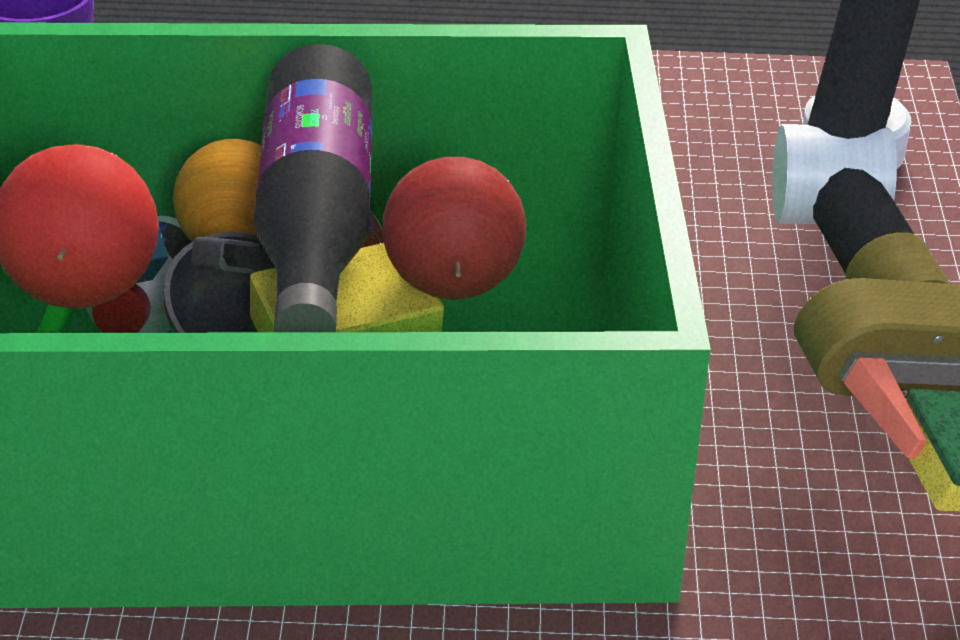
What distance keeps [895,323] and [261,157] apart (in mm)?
344

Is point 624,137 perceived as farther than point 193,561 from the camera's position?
Yes

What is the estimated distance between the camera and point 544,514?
0.998m

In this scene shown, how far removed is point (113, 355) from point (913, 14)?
48.5 centimetres

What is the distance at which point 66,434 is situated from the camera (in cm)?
95.4

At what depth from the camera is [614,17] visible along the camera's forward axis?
3.227m

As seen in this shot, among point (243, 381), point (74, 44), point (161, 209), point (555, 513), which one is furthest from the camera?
point (161, 209)

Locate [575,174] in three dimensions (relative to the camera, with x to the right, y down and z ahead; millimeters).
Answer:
(58, -89, 1217)

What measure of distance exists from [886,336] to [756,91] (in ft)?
1.607

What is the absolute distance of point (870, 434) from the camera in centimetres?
114.8

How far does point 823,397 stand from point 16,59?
509 millimetres

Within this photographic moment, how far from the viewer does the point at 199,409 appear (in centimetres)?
94.7

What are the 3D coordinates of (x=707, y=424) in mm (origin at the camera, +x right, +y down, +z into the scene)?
(131, 60, 1151)

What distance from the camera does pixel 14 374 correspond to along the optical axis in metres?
0.929

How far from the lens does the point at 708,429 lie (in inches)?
45.19

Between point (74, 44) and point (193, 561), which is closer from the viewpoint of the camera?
point (193, 561)

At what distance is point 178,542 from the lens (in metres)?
1.001
